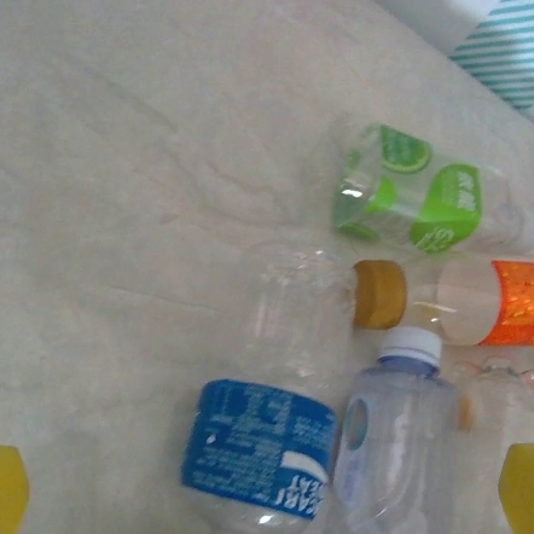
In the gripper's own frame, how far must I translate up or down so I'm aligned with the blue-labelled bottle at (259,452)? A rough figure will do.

7cm down

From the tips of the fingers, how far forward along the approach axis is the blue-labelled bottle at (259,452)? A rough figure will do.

7cm

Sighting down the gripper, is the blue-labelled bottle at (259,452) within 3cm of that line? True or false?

False

